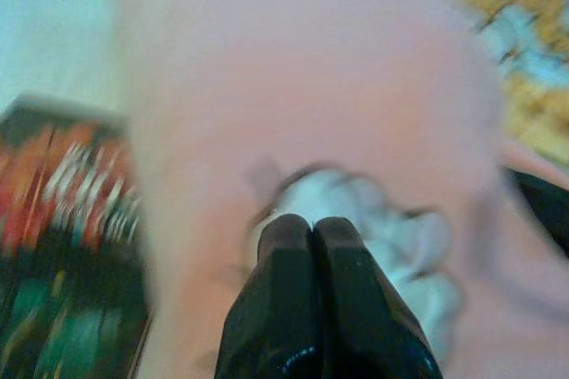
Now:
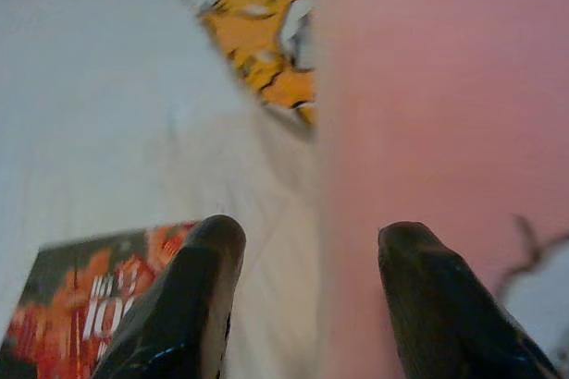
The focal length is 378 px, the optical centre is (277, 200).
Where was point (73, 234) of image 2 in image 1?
[63, 94]
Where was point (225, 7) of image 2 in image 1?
out of view
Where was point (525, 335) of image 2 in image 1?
on the gripper
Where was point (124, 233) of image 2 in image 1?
[117, 113]
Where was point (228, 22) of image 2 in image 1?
out of view
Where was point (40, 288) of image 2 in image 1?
[11, 130]
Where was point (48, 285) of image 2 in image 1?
[22, 129]
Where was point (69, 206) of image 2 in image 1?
[67, 68]
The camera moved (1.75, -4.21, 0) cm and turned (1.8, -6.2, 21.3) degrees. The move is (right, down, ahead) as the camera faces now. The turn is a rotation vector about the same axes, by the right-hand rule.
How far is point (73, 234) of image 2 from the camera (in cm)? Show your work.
In image 1: (63, 94)
Lens distortion: small
With the camera's turn undone = (63, 94) rotated by (-1.8, 6.2, -21.3) degrees = (94, 184)
Parallax in y = 184 - 234 = -50 px
Pixels from centre = 184 - 200 = -16 px
Depth = (focal length * move down - pixels from centre * move ahead) / parallax = (378 * (-4.21) - (-16) * 0) / (-50) = (-1591.38 - 0) / (-50) = -1591.38 / (-50) = 31.8 cm
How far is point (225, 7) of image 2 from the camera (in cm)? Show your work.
In image 1: out of view, so can't triangulate
Depth by eye: about 54.6 cm
